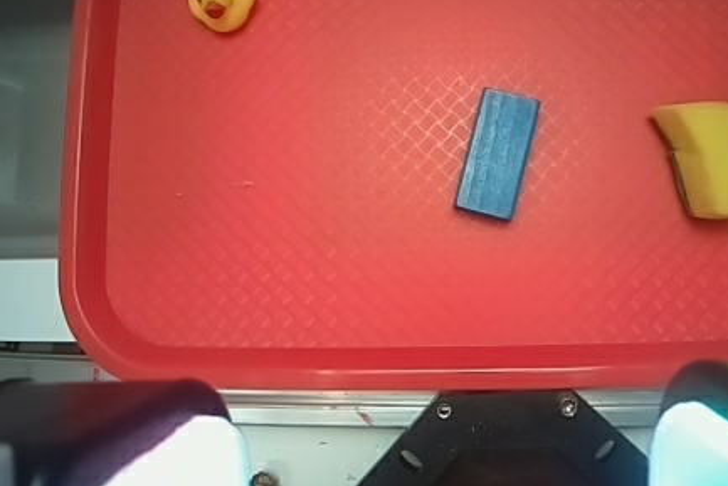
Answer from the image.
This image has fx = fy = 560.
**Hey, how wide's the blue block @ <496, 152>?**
Close to 0.029 metres.

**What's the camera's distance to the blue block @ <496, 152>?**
Roughly 0.278 metres.

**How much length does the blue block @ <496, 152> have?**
Roughly 0.062 metres.

